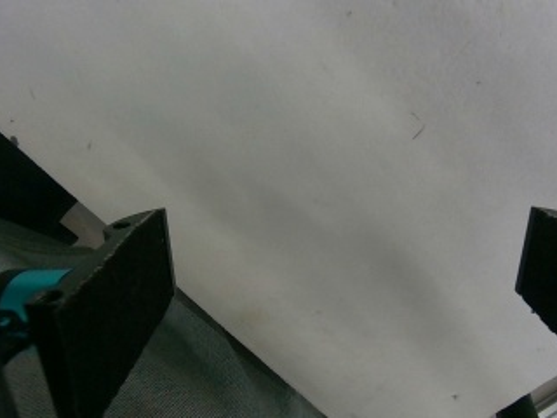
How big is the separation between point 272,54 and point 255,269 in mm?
68

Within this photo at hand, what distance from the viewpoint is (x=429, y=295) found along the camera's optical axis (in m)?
0.124

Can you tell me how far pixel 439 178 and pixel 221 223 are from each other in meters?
0.071

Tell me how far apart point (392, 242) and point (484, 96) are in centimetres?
5.2

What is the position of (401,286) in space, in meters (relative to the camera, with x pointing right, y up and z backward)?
(0.041, -0.026, -0.124)

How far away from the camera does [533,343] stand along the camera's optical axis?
0.123 m

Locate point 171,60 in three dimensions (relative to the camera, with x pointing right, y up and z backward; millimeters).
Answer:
(-32, 45, -115)

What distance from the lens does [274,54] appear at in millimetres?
111

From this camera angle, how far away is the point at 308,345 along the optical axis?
0.134 metres

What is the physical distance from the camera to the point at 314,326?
0.434ft

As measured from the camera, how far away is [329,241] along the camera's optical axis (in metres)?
0.123

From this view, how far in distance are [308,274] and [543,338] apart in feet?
0.274

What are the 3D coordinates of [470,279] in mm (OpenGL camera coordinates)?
(63, -23, -120)

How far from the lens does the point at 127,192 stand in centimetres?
12.8

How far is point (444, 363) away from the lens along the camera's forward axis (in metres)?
0.129

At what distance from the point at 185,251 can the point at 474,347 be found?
0.105 meters

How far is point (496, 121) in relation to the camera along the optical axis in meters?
0.107

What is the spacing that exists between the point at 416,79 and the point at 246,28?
52 millimetres
